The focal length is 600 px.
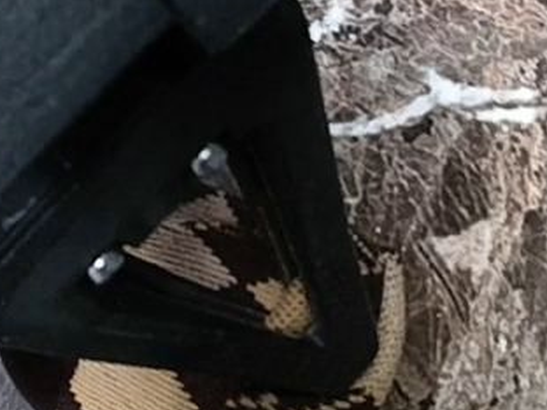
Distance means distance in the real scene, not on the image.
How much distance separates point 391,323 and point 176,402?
0.058 meters

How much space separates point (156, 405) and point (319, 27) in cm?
11.6

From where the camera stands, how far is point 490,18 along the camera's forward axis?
146 millimetres

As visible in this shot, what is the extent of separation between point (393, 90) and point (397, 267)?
1.95 inches

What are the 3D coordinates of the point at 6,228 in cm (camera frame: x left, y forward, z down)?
(3.4, 7.2, 0.3)

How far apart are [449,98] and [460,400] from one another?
73 mm

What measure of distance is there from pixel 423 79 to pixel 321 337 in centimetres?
7.5

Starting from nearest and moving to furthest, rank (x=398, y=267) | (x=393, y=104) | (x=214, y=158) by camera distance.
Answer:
(x=214, y=158) → (x=398, y=267) → (x=393, y=104)

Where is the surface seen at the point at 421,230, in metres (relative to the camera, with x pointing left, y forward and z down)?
(-0.036, 0.142, 0.006)

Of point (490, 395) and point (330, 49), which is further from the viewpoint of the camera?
point (330, 49)

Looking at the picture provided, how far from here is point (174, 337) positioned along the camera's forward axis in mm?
93

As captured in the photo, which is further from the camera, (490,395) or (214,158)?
(490,395)

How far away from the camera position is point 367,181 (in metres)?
0.153

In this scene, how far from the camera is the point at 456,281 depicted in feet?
0.443

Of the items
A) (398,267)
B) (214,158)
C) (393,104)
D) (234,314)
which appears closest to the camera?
(214,158)

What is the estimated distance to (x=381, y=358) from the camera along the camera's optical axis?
126 mm

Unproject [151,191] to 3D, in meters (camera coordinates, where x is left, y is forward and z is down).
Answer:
(0.016, 0.080, -0.002)

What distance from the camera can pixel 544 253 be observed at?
4.96 inches

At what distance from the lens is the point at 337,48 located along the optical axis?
0.551 feet

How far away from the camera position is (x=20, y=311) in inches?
2.97

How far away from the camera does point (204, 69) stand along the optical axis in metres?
0.077

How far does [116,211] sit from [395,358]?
3.06 inches

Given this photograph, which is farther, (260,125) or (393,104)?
(393,104)
